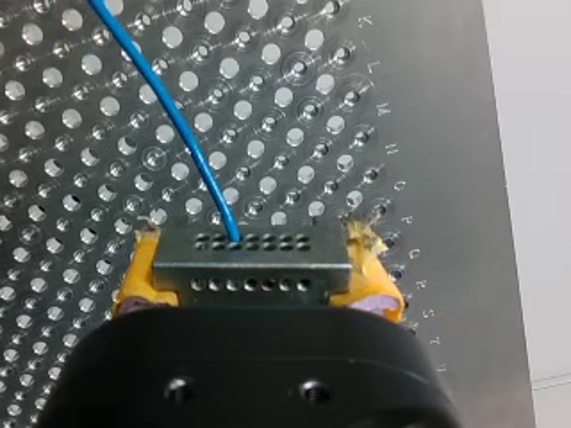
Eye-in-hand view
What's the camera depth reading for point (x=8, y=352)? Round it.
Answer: 0.31m
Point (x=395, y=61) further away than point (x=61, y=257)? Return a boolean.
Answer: false
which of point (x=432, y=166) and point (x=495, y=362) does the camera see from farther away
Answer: point (x=495, y=362)
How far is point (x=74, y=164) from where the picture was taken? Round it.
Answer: 0.26m
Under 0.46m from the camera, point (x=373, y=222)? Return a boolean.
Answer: true
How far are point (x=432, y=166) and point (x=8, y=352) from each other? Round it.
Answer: 0.27m
